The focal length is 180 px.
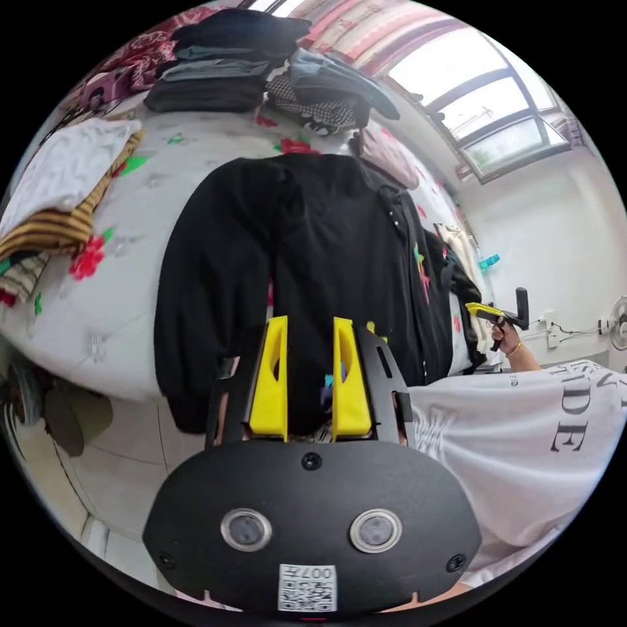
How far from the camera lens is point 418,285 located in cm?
64.9

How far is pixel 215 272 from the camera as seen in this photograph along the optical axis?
0.288m

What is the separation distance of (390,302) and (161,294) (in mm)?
573

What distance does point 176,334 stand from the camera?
0.242m

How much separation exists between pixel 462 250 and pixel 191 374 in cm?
172.3

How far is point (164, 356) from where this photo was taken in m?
0.234

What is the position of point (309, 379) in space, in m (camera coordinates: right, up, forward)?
(-0.014, -0.122, 0.363)

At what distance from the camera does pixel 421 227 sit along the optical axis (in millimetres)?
758

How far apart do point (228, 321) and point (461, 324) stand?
4.202 ft

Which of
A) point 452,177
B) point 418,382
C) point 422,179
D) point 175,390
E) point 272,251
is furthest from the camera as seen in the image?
point 452,177

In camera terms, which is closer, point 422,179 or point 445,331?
point 445,331

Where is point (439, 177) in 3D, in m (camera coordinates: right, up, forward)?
(1.921, 2.215, 1.949)

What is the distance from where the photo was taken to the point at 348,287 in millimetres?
449

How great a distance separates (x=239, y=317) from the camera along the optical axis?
0.297 meters

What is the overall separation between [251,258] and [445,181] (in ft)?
11.482

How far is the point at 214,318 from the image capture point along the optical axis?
0.272 m

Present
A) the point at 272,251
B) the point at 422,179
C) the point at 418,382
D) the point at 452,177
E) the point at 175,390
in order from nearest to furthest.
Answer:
the point at 175,390
the point at 272,251
the point at 418,382
the point at 422,179
the point at 452,177

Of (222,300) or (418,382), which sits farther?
(418,382)

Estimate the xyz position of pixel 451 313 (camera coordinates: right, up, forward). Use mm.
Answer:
(797, 38, 909)

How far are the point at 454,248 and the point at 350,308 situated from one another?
1.290 metres

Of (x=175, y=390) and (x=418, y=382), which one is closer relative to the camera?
(x=175, y=390)

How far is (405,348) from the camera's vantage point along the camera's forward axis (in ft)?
1.810
